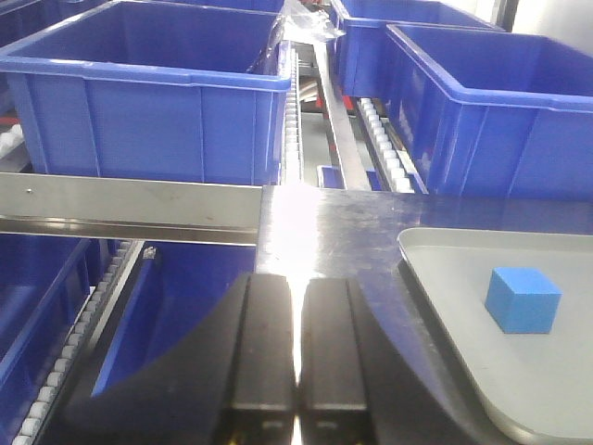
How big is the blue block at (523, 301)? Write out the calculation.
Actual size ≈ 4.9 cm
Edge pixels: (523, 267), (523, 333)
Size in the image = 333 − 267 = 66 px
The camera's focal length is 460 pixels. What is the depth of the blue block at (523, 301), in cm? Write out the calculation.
Depth = focal length × actual size / size in the image = 460 × 4.9 / 66 = 34.2 cm
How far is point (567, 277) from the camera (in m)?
0.432
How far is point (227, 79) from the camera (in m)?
0.514
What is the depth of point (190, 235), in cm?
64.9
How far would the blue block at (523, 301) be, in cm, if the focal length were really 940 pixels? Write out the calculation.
Depth = focal length × actual size / size in the image = 940 × 4.9 / 66 = 69.8 cm
